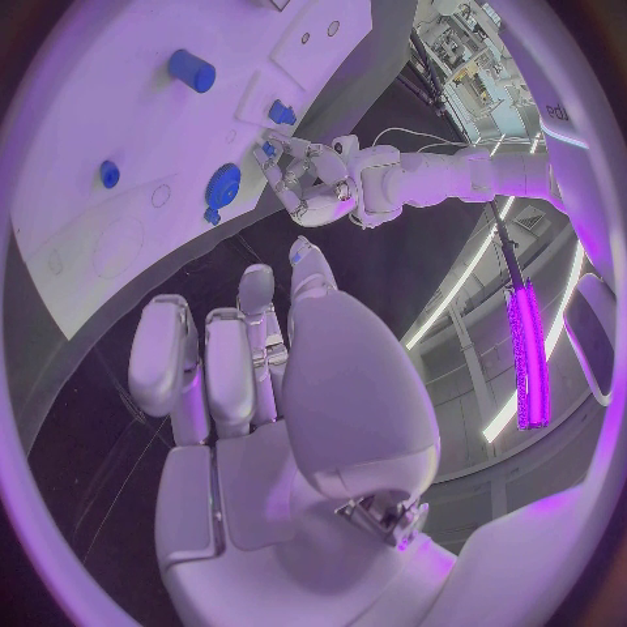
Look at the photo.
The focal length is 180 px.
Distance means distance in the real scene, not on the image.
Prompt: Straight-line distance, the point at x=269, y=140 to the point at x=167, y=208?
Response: I'd say 16.5 cm.

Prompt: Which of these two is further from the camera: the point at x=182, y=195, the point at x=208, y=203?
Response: The point at x=208, y=203 is further.

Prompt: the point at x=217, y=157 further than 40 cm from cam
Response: No.

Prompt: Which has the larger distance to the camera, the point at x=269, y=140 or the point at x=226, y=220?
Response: It would be the point at x=226, y=220.

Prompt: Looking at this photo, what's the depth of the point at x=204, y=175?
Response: Roughly 17.1 cm.

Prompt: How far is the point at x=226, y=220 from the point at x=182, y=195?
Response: It comes to 14.9 cm.

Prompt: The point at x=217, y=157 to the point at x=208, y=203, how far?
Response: Just about 5.4 cm.

